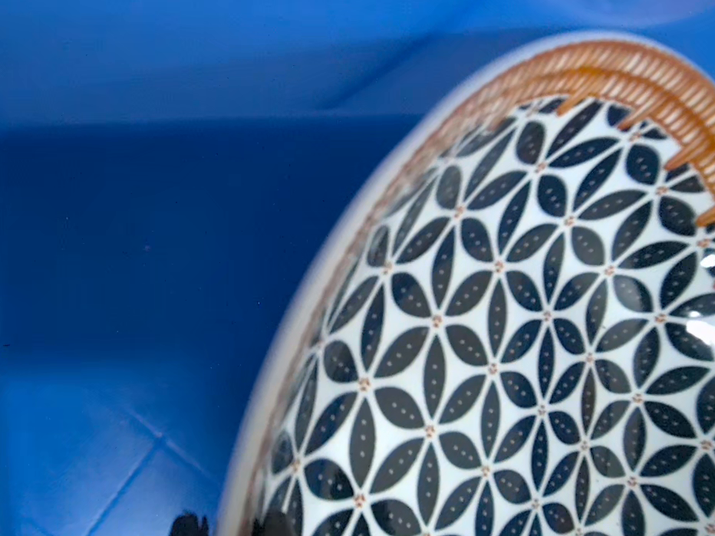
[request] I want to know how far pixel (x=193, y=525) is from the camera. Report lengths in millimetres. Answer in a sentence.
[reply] The distance from the camera to pixel (x=193, y=525) is 84 mm.
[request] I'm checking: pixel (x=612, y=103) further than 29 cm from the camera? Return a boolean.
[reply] false
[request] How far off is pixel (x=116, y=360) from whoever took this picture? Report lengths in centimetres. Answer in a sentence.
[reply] In camera coordinates, pixel (x=116, y=360) has a depth of 12.9 cm.
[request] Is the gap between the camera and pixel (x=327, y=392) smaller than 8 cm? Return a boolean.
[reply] false
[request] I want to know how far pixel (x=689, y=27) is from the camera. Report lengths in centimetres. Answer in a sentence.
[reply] The z-distance from the camera to pixel (x=689, y=27) is 13.4 cm.
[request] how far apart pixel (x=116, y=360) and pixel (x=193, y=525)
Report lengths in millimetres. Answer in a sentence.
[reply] Going straight from pixel (x=116, y=360) to pixel (x=193, y=525) covers 61 mm.
